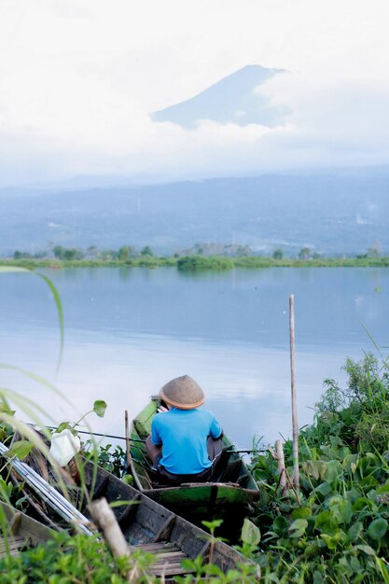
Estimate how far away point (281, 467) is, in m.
5.578
